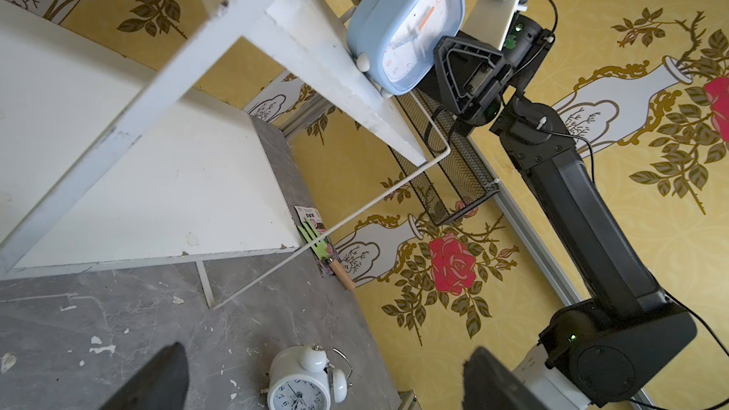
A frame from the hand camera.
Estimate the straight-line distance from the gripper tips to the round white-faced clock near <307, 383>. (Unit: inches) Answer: Approximately 15.1 in.
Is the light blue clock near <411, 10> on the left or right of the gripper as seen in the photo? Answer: Right.
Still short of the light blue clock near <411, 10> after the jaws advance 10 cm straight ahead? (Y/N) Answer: Y.
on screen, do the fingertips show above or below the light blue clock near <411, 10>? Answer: Below.
